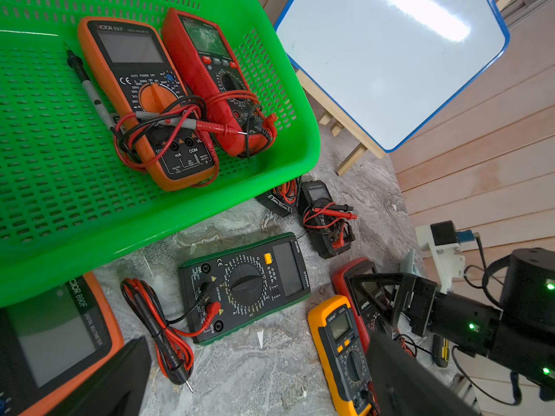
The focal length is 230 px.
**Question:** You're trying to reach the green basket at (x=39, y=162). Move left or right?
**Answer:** left

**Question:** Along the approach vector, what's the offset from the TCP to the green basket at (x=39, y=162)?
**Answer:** 5.5 inches

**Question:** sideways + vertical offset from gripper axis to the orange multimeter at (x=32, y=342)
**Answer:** left by 5.6 inches / down by 1.8 inches

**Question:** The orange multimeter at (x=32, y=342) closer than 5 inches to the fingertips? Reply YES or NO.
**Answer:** NO

